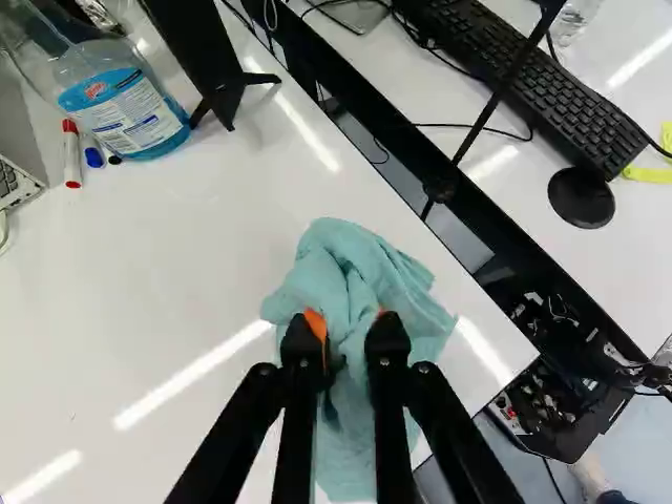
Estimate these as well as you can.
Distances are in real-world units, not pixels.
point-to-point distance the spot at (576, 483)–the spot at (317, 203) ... 139.6 cm
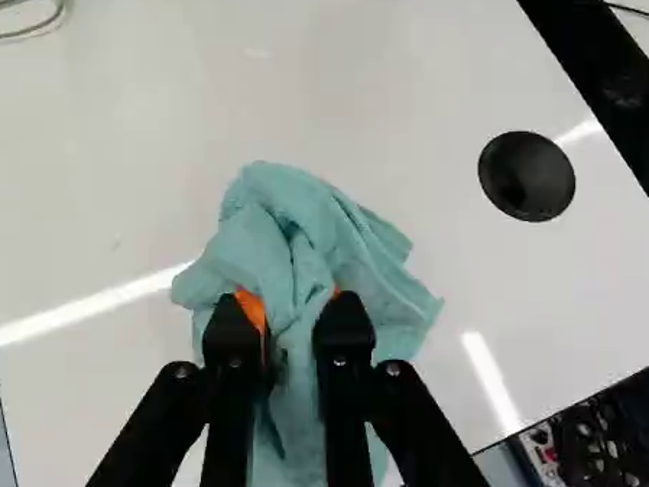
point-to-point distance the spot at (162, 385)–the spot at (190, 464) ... 18.9 cm
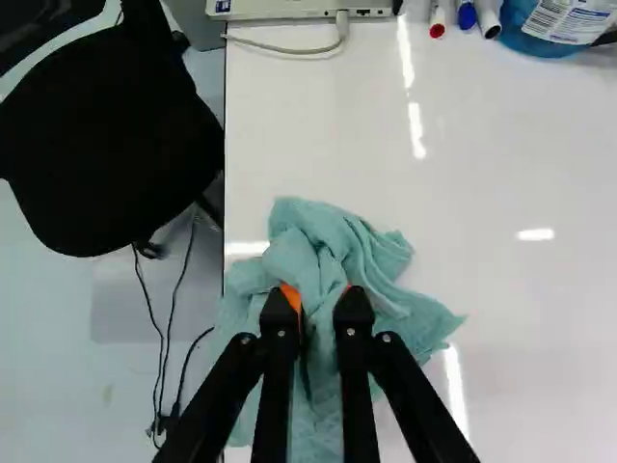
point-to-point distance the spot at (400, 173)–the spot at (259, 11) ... 24.7 cm
